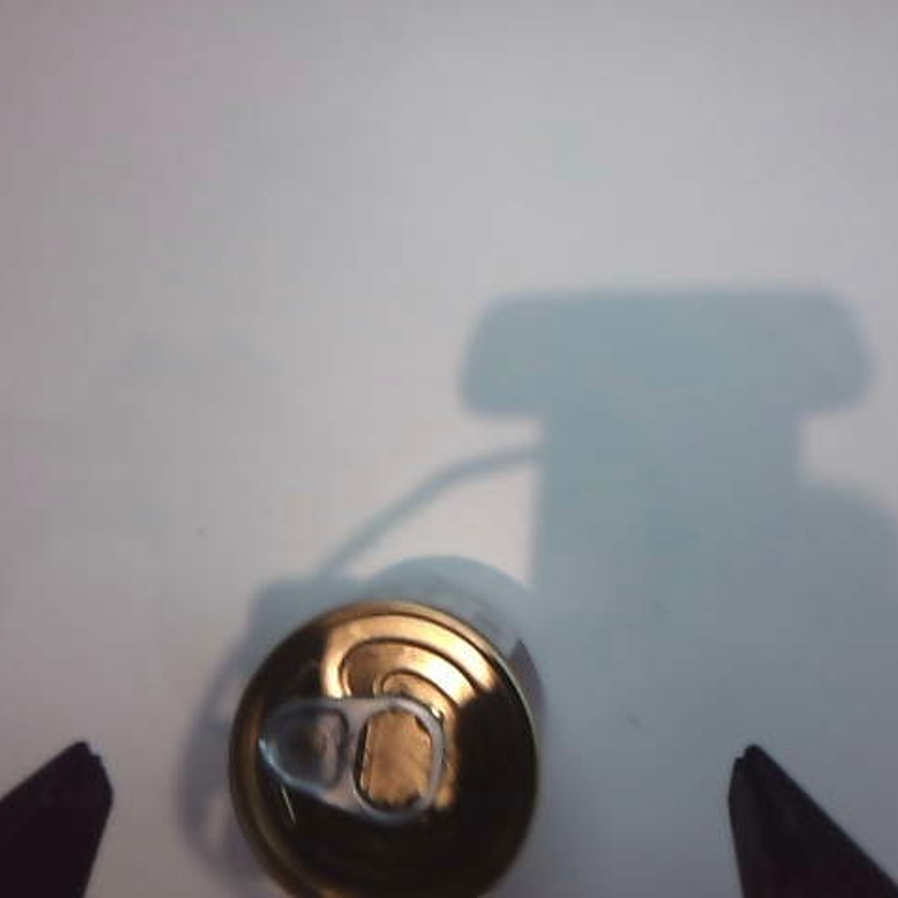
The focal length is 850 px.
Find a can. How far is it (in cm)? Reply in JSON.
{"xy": [386, 730], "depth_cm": 14.6}
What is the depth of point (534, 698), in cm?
18.1
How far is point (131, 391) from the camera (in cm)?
19.6
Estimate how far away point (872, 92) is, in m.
0.182
